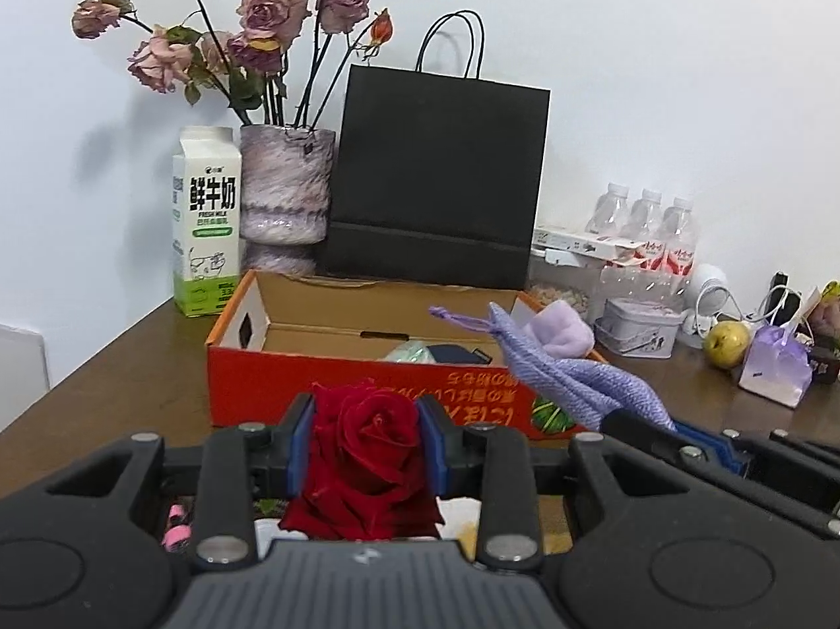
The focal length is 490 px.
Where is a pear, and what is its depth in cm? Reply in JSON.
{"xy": [728, 345], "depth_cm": 54.6}
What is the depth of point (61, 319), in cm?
79.2
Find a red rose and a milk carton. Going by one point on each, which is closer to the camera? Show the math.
Red rose: at (371, 459), depth ≈ 12.9 cm
Milk carton: at (206, 221), depth ≈ 56.5 cm
Depths: 12.9 < 56.5
Answer: red rose
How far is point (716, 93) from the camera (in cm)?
61.8
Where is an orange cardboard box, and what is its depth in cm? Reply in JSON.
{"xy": [266, 373], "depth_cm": 35.0}
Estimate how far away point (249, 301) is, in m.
0.503
